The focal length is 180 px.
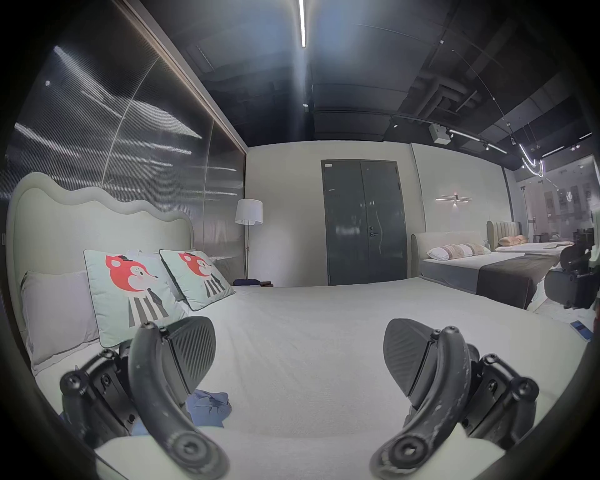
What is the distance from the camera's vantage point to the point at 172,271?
802 mm

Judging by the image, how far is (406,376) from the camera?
0.210 ft

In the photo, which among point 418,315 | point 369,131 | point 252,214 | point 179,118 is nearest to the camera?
point 418,315

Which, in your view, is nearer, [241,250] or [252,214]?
[252,214]

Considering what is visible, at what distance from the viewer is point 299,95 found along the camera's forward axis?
255.6 cm

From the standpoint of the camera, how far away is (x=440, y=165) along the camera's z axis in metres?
2.71

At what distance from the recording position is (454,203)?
2.65 m

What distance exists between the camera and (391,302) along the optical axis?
79.0cm

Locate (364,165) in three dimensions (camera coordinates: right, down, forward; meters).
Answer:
(1.154, -1.351, 2.873)

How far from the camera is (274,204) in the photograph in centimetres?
296.8

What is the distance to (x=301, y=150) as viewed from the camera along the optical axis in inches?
117.15

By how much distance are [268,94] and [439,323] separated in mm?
3784

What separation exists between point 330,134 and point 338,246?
199.9 centimetres

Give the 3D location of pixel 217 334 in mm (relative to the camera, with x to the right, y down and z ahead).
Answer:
(-291, 332, 532)

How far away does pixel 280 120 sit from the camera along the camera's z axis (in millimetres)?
3023

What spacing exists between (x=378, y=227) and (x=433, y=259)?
3.528ft

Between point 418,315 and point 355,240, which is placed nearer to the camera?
point 418,315

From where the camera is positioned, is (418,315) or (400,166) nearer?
(418,315)

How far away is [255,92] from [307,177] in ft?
6.31

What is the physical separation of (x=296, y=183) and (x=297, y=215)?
575mm

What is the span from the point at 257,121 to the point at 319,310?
12.302 ft

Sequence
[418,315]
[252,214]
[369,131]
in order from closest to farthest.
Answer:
[418,315] < [252,214] < [369,131]

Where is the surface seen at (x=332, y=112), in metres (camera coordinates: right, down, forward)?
(0.494, -1.929, 2.219)
